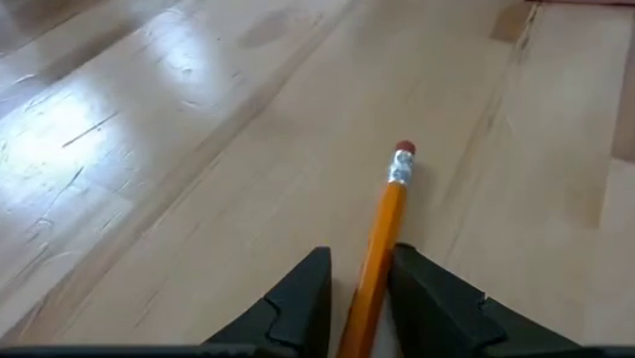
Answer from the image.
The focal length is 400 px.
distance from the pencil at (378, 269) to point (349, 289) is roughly 11 mm
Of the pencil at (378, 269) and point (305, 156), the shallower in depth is the pencil at (378, 269).
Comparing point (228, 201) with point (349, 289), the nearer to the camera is point (349, 289).
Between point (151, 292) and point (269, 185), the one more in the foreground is point (151, 292).
